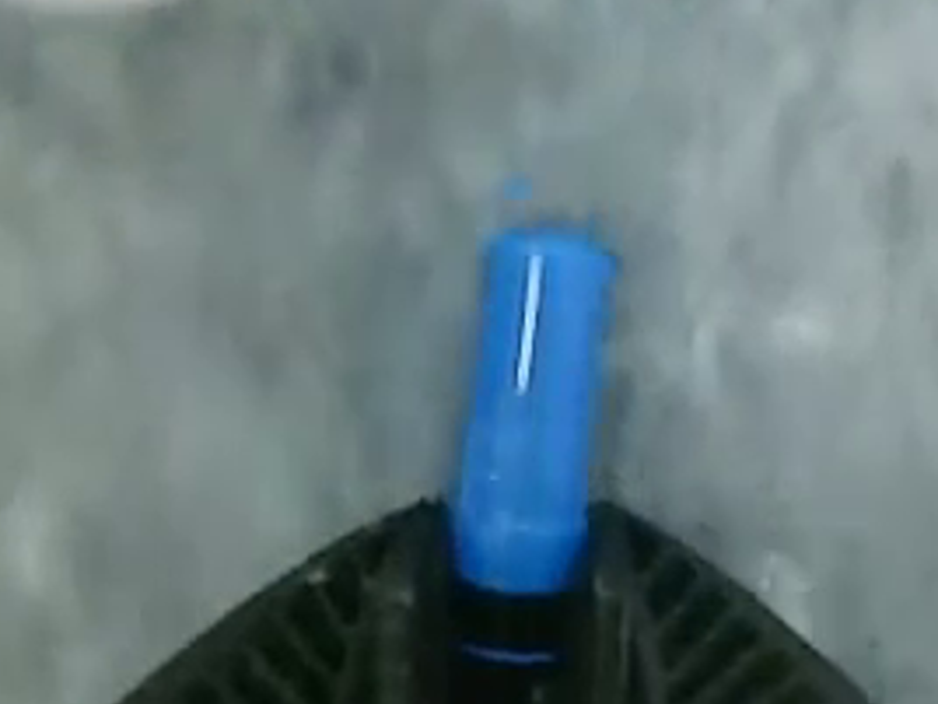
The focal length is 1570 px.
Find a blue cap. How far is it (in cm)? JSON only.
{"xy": [544, 295], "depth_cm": 11.9}
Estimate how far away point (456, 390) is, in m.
0.123
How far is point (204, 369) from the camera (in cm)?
12.2
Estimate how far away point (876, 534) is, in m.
0.126
